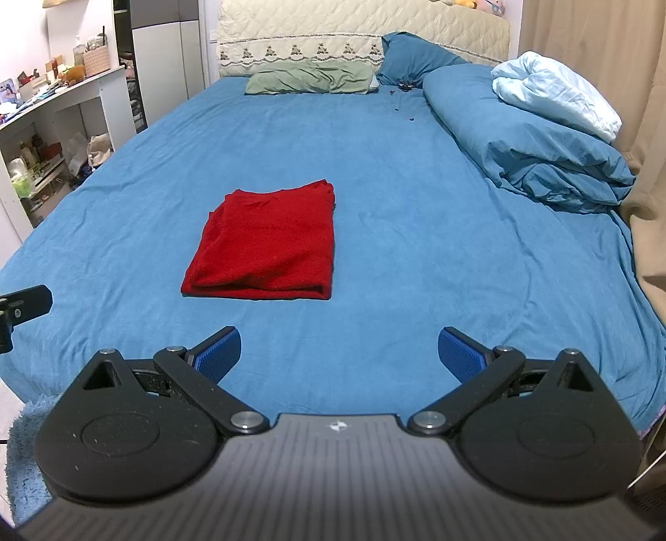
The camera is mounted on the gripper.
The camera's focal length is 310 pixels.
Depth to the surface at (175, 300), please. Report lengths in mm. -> 397 mm
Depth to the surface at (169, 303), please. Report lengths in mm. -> 392 mm
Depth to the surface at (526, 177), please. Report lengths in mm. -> 668 mm
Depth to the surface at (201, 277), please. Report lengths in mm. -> 412 mm
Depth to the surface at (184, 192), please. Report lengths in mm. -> 619 mm
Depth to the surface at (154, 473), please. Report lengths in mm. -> 39 mm
